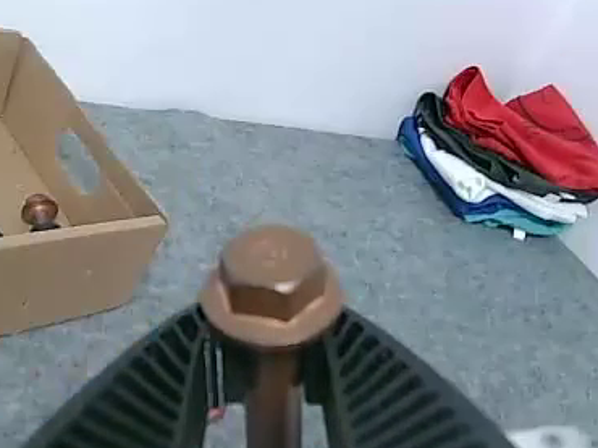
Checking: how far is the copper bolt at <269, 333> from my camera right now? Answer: Approximately 115 mm
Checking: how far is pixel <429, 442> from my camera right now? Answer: Approximately 93 mm
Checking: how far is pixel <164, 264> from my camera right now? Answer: Approximately 469 mm
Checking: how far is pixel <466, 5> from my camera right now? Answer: Approximately 721 mm
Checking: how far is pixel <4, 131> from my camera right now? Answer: Approximately 496 mm
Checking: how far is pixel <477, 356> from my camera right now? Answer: Approximately 549 mm
